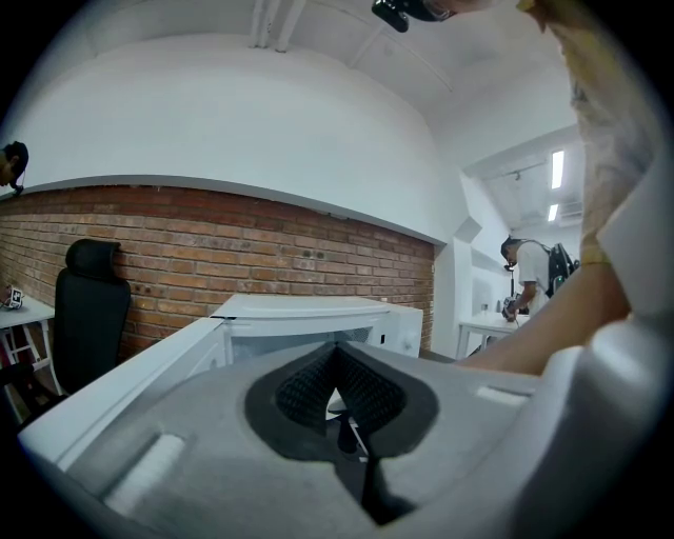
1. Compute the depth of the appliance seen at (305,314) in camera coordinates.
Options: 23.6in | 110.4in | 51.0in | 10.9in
10.9in
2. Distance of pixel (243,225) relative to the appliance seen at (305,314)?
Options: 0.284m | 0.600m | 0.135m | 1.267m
0.600m
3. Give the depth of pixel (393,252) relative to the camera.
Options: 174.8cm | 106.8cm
106.8cm
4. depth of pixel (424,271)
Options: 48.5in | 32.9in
48.5in
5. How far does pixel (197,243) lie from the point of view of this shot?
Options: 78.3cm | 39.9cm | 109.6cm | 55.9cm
55.9cm
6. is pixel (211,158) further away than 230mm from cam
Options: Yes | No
Yes
